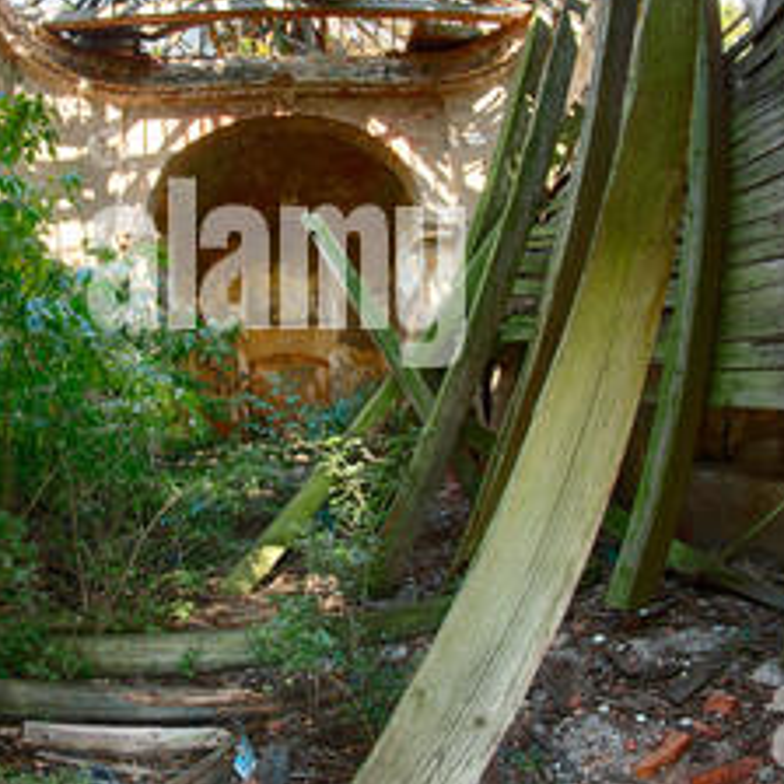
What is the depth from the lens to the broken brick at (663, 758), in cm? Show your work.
Opposite edges: (639, 779), (688, 732)
Real size parallel to the image plane ≈ 17.8 cm
Size in pixels = √((688 - 639)² + (779 - 732)²) = 68 px
Focal length ≈ 800 px
Depth = focal length × real size / size in pixels = 800 × 17.8 / 68 = 209.4 cm
